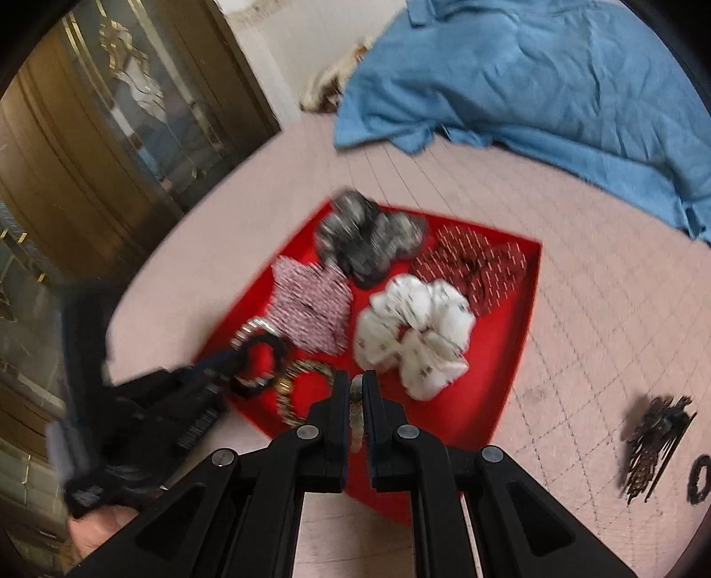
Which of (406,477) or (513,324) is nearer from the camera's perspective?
(406,477)

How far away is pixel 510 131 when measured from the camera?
32.4 cm

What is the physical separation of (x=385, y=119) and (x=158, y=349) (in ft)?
1.785

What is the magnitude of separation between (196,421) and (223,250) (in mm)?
313

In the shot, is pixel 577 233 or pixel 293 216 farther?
pixel 293 216

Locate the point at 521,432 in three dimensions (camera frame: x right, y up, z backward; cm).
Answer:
(11.8, -8.7, -14.8)

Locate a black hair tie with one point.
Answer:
(702, 478)

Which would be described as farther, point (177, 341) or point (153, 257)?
point (153, 257)

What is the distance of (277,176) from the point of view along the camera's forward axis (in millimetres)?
471

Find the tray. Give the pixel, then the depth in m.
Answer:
(502,356), 0.177 m

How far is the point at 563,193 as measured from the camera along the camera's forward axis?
0.838 ft

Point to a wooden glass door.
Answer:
(89, 156)

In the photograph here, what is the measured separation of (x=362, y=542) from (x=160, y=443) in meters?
0.140

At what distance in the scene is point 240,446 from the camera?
193 mm

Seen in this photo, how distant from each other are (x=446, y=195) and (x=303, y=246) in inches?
7.34

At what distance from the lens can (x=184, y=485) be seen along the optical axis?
0.046m

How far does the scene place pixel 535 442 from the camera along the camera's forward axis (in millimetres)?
140

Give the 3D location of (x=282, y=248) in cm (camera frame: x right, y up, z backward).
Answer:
(-6.9, 6.0, -26.7)

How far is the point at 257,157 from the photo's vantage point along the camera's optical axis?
1.950 ft

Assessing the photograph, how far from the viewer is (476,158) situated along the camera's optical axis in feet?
1.122
